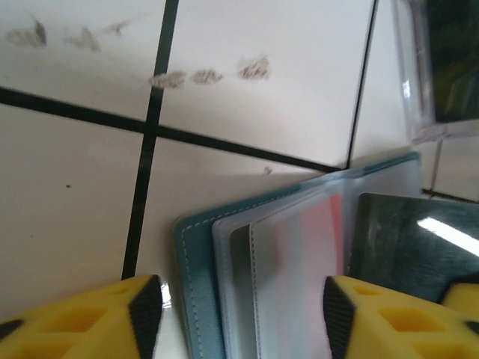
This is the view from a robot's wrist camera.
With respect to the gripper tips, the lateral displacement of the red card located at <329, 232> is 3.7 centimetres to the right.
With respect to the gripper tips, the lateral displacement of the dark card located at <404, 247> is 7.1 centimetres to the right.
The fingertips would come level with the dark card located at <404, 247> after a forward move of 3.3 centimetres.
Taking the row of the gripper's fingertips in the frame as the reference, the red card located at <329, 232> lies above it.
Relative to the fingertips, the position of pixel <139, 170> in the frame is higher.
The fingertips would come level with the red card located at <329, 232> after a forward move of 3.5 centimetres.
